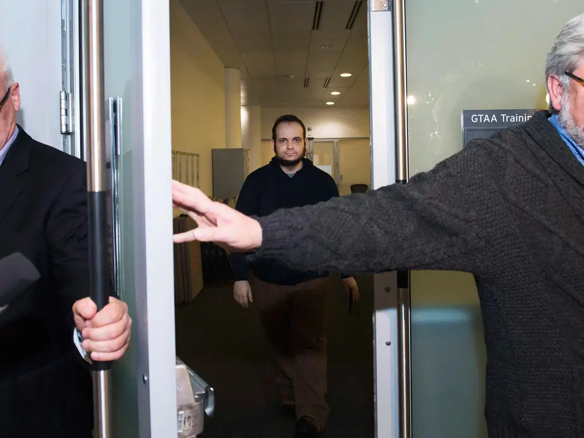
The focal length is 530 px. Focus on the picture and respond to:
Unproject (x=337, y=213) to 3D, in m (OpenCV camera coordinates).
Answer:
(0.10, -0.01, 1.10)

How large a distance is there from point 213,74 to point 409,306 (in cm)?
718

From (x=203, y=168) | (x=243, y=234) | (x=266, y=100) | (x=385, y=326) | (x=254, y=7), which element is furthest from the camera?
(x=266, y=100)

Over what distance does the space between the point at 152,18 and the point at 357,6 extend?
18.0 feet

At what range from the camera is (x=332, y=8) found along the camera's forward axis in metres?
5.87

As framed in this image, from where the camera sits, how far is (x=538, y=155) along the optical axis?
1209 millimetres

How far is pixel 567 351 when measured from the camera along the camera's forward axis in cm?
114

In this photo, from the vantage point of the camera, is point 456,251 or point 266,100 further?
point 266,100

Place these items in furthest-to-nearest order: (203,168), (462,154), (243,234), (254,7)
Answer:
(203,168)
(254,7)
(462,154)
(243,234)

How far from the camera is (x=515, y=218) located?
3.77ft

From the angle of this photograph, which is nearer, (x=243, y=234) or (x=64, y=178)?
(x=243, y=234)

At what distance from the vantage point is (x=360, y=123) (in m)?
14.3

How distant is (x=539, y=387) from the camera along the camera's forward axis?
1.16 m

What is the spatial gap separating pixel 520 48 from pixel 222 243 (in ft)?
4.46

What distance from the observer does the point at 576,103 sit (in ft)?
4.11

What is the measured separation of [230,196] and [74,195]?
307 inches

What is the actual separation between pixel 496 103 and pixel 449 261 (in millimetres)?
905

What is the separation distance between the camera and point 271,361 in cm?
441

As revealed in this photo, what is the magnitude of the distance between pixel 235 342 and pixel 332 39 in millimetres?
4501

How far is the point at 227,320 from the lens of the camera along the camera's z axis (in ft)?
19.2

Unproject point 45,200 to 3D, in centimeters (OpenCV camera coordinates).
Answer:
(-60, -5, 128)

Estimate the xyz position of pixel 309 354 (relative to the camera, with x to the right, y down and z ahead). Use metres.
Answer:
(0.10, 0.77, 3.01)

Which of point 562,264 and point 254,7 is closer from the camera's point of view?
point 562,264
